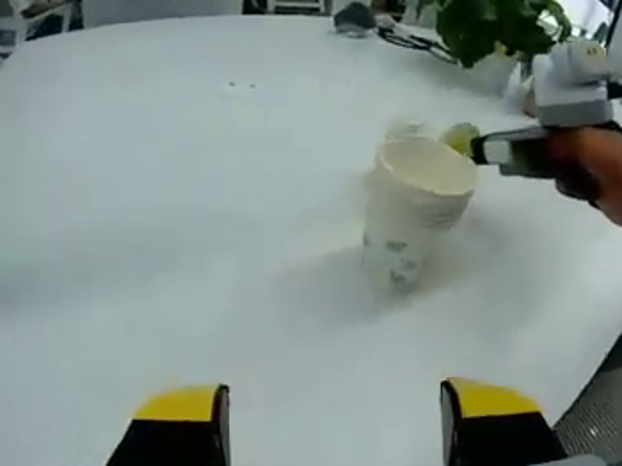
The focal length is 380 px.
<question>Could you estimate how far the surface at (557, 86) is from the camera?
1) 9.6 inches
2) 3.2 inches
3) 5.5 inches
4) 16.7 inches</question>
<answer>1)</answer>
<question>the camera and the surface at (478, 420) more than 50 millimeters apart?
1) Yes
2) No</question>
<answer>1)</answer>
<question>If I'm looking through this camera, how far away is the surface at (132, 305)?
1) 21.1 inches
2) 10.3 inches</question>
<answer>2)</answer>
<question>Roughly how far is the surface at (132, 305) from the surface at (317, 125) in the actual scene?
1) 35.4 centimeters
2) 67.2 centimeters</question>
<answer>1)</answer>
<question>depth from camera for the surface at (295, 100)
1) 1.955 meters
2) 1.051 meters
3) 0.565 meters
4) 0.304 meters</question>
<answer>3)</answer>
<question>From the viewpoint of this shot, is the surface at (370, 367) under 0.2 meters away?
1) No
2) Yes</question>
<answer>1)</answer>
